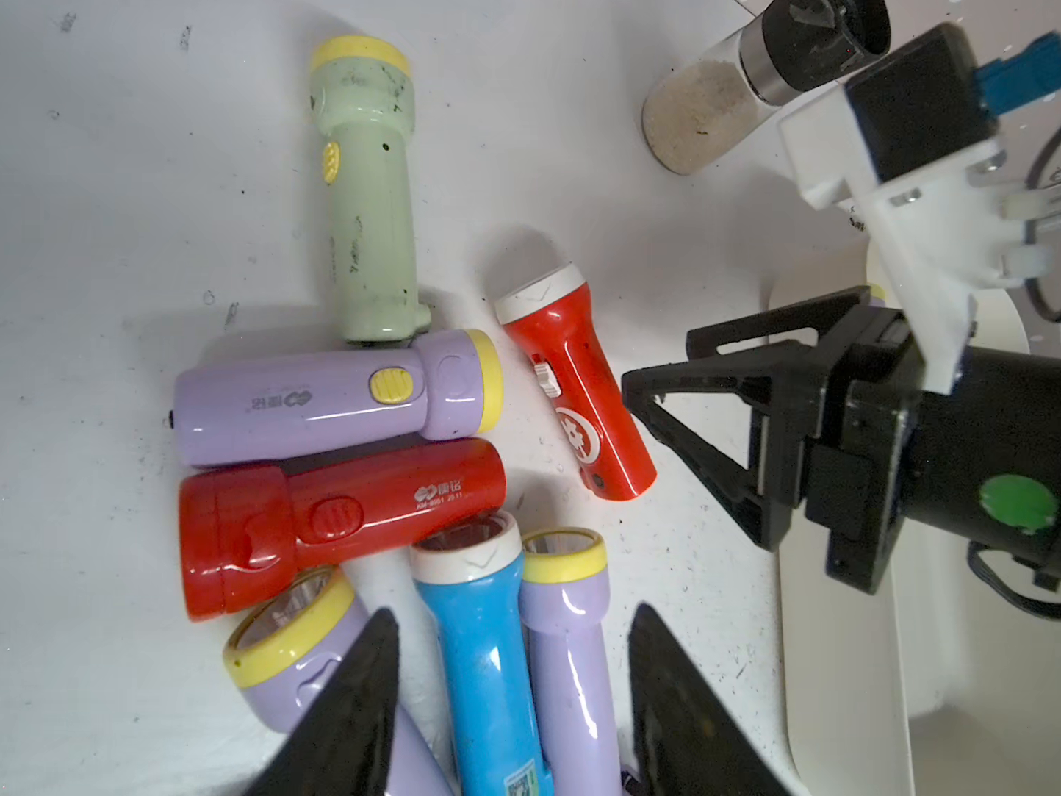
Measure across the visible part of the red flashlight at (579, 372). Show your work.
Real size ≈ 11.5 cm
Opposite edges: (532, 282), (642, 492)
Apparent size = √((642 − 532)² + (492 − 282)²) = 237 px
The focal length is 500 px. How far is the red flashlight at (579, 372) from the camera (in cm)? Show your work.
Depth = focal length × real size ÷ apparent size = 500 × 11.5 ÷ 237 = 24.3 cm
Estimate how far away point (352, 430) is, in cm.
18.9
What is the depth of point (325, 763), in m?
0.062
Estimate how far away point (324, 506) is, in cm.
17.6
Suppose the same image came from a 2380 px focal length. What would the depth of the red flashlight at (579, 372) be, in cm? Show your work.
Depth = focal length × real size ÷ apparent size = 2380 × 11.5 ÷ 237 = 115.5 cm
